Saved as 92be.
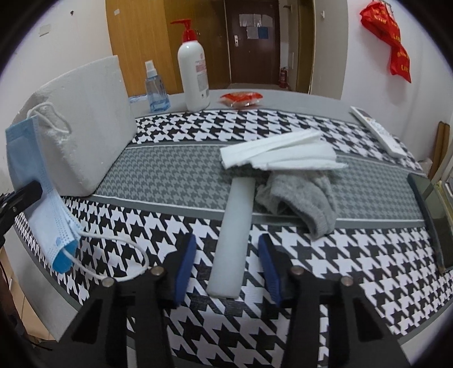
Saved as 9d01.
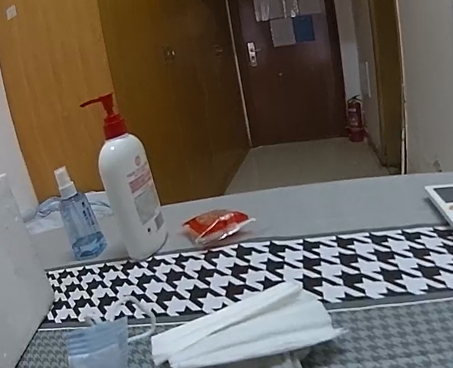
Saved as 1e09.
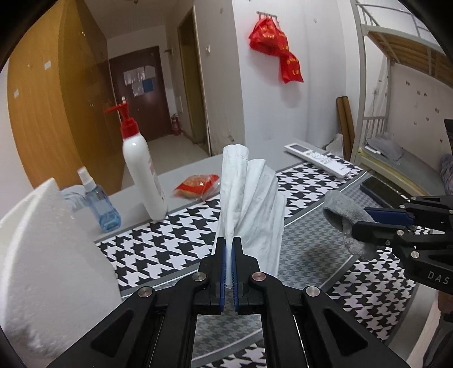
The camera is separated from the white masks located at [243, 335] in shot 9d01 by 22.8 centimetres.
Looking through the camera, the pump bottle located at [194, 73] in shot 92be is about 25.4 centimetres away.
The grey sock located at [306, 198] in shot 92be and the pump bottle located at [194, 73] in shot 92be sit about 27.9 centimetres from each other.
